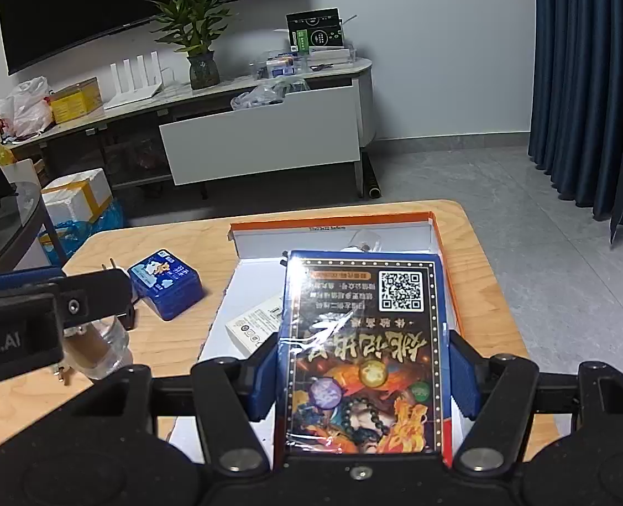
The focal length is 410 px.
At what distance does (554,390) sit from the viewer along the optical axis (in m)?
0.075

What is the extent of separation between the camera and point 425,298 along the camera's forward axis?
12.0 centimetres

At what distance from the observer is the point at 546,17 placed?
110.7 centimetres

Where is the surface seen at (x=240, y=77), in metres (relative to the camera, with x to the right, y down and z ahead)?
(-0.265, -0.619, 1.367)

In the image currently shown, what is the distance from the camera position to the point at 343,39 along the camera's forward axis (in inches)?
52.75

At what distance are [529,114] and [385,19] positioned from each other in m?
0.755

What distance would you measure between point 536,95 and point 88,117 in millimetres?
1743

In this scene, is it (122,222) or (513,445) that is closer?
(513,445)

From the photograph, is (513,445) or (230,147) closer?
(513,445)

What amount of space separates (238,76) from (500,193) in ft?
3.396

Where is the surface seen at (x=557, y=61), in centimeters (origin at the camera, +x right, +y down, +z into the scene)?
(82.9, -66.4, 112.1)

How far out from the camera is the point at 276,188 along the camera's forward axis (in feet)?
5.110

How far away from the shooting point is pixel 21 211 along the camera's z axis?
2.079ft

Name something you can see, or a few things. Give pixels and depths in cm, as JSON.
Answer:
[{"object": "flat white packet", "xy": [254, 324], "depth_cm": 35.5}, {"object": "blue card box", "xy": [364, 351], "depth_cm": 11.4}]

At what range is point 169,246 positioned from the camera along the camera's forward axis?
0.553 m

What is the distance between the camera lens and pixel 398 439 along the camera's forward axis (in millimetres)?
106

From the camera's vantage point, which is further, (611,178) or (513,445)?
(611,178)

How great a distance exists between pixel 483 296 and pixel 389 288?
294mm
